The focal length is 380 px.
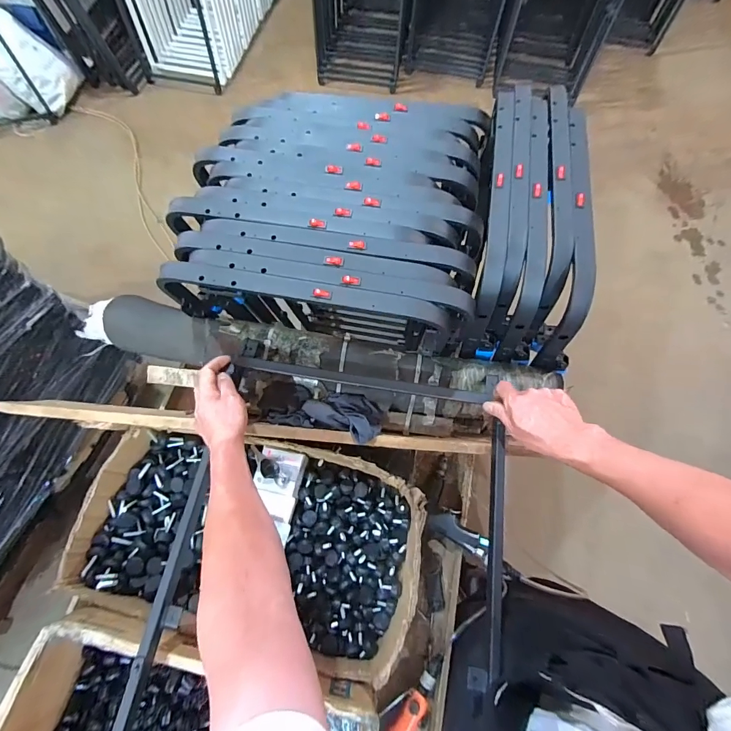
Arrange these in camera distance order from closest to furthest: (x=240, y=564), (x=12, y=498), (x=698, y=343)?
(x=240, y=564) → (x=12, y=498) → (x=698, y=343)

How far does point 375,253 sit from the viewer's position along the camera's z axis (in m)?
0.581

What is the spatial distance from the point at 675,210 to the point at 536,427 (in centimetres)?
222.2

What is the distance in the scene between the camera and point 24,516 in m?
1.191

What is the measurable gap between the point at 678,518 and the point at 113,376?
1.548 metres

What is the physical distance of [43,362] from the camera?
3.538 feet

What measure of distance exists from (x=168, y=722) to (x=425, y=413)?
681 millimetres

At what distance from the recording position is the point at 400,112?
73.4cm

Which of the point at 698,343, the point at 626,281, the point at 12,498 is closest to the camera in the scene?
the point at 12,498

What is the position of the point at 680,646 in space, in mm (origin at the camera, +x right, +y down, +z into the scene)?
(349, 312, 417)

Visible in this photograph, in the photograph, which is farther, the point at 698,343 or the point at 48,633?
the point at 698,343

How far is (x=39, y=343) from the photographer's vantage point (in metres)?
1.050

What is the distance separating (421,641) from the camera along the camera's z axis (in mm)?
739

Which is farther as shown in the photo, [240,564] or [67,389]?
[67,389]

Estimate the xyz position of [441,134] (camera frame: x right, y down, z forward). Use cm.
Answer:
(14.5, -43.8, 71.3)

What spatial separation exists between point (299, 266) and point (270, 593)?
0.430 metres

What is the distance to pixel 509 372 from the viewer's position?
70.0 cm

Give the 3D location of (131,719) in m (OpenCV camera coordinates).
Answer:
(-0.311, 0.469, 0.499)

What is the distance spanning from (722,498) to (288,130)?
82.7cm

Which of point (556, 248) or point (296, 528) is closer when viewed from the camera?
point (556, 248)

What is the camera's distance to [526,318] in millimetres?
616

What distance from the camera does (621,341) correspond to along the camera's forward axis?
4.858 ft

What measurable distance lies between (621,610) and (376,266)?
1762 millimetres
